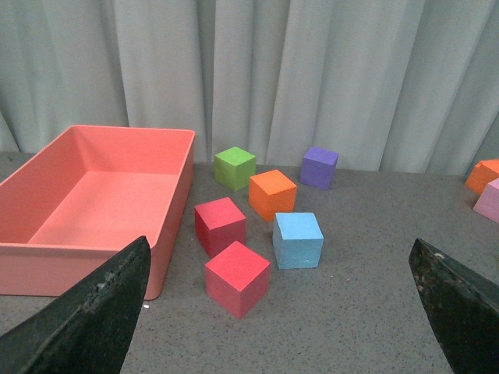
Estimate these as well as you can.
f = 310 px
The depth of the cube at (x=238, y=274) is 37.5 centimeters.
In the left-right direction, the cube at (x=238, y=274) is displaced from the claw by 2.3 centimeters to the left.
